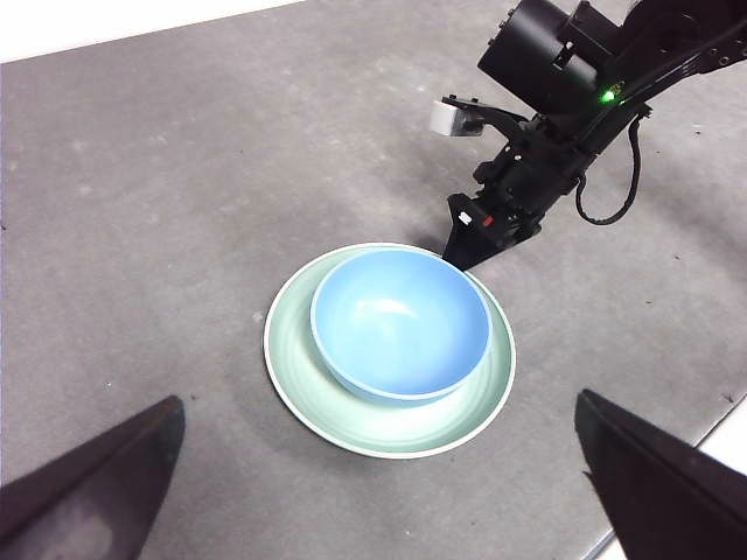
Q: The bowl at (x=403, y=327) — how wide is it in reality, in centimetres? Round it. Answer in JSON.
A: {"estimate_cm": 14}
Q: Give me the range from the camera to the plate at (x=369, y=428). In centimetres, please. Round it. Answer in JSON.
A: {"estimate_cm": 40}
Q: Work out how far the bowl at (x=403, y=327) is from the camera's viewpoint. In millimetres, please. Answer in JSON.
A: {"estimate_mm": 449}
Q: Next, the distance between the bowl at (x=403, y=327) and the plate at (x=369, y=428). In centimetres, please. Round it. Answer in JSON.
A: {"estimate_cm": 9}
